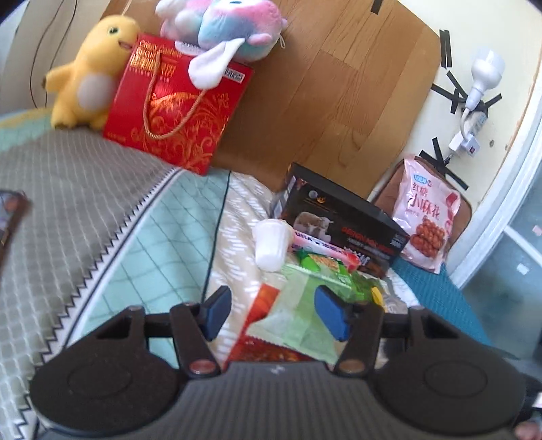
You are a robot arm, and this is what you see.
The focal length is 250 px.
camera depth of the surface at [149, 201] ... 24.8 cm
camera depth of the surface at [492, 198] ... 57.7 cm
camera depth of the surface at [457, 71] ... 41.6 cm
camera depth of the surface at [170, 136] ... 36.2 cm
camera depth of the surface at [262, 73] ... 41.6 cm
